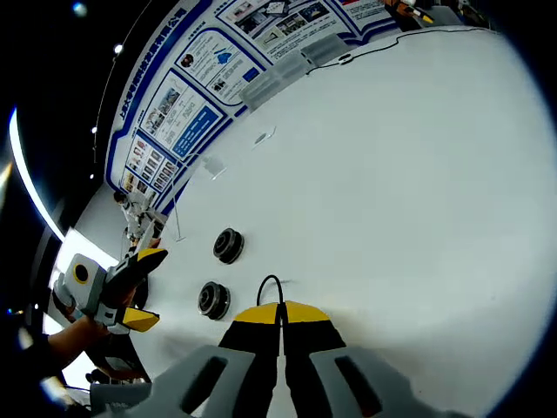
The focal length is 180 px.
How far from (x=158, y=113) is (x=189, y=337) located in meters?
2.744

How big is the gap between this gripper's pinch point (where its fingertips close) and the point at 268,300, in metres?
0.029

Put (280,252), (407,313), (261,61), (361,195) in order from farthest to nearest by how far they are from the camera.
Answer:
(261,61) > (280,252) > (361,195) > (407,313)

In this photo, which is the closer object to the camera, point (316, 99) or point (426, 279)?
point (426, 279)

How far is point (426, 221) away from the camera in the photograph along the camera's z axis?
0.310ft

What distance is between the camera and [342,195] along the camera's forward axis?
16.0 cm

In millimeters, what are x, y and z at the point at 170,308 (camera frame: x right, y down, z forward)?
(-211, 175, 268)

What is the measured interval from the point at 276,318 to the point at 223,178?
0.434 m

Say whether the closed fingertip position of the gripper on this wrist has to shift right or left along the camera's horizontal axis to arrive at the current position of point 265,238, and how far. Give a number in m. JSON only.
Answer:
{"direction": "left", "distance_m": 0.022}

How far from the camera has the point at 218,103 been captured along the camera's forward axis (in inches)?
71.31

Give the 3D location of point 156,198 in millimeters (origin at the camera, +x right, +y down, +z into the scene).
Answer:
(-2605, -349, 3164)

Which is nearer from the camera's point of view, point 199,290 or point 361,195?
point 361,195

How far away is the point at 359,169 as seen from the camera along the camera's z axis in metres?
0.162

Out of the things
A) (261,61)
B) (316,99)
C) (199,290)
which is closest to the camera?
(199,290)

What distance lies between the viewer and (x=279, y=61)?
2.298 ft

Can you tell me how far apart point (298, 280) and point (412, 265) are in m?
0.087

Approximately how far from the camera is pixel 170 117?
1899 mm

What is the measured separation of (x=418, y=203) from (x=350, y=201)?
0.059 metres

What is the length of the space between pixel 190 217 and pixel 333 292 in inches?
18.77

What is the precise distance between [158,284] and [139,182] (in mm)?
3562

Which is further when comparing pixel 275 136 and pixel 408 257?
pixel 275 136

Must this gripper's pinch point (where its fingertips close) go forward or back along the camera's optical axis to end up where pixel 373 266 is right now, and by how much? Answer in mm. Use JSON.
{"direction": "back", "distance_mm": 19}

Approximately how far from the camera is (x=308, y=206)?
0.598 feet

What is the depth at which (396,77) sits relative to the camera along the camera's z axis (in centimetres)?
20.7

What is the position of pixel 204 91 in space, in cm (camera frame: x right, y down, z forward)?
(-90.8, -145.8, 167.0)

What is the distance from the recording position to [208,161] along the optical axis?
1.589 ft

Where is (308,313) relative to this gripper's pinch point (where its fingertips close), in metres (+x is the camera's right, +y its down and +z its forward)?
(0.010, -0.012, -0.040)
